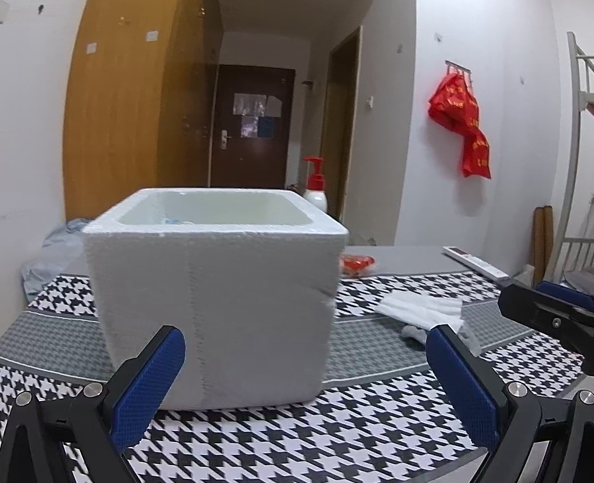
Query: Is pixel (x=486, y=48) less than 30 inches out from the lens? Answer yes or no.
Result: no
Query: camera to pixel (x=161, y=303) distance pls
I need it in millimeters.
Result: Roughly 169 millimeters.
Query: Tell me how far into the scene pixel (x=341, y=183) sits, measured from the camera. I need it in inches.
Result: Depth: 101.0 inches.
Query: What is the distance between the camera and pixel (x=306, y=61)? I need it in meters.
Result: Approximately 3.456 meters.
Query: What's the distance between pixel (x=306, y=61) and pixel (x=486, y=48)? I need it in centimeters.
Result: I get 274.8 centimeters.
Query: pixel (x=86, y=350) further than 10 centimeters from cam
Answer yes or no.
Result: yes
